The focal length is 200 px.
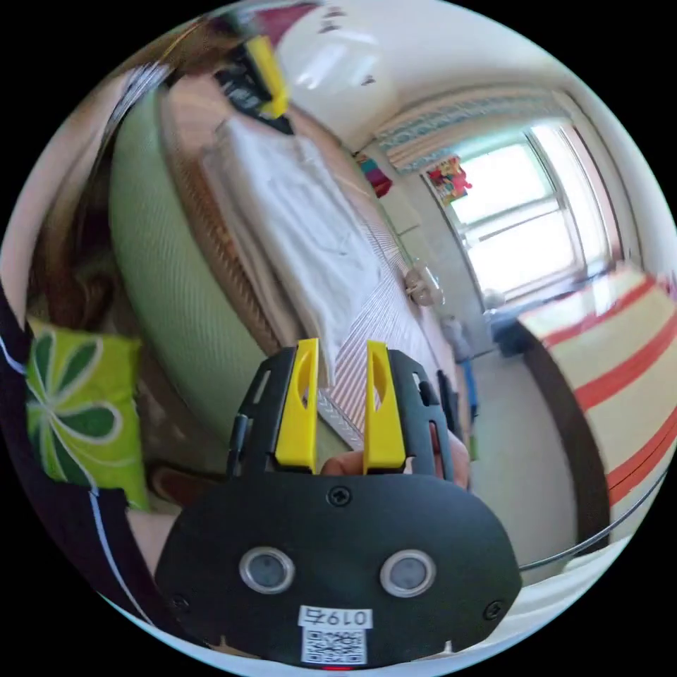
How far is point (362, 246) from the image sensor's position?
25.95 inches

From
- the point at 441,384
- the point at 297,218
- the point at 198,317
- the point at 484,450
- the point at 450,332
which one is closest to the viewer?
the point at 198,317

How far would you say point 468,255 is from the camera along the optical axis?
2.384 metres

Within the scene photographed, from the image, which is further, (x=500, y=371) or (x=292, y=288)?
(x=500, y=371)

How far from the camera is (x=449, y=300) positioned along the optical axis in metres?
2.779

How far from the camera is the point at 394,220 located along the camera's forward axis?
249.1cm

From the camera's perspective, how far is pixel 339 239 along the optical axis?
1.841 ft

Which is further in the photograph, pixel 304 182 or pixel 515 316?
pixel 515 316

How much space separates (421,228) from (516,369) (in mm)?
2537

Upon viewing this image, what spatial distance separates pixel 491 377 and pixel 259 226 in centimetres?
337.7

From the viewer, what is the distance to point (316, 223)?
0.496m

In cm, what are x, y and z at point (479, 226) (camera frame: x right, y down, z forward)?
(216.7, -187.3, 233.5)

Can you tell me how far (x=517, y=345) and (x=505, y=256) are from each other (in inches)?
58.51

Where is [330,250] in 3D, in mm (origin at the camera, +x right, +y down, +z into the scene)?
(-31, -260, 510)

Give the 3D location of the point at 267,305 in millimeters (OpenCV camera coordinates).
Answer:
(-147, -79, 372)

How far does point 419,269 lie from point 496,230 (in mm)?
2249

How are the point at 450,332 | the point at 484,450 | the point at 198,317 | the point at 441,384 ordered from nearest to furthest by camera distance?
the point at 198,317, the point at 441,384, the point at 484,450, the point at 450,332

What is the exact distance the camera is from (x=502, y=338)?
7.801 feet

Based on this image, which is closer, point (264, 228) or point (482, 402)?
point (264, 228)

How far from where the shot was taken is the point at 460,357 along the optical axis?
8.765 feet

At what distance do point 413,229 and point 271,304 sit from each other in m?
2.893

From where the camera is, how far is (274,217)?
1.177ft

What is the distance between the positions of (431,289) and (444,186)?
2.108m
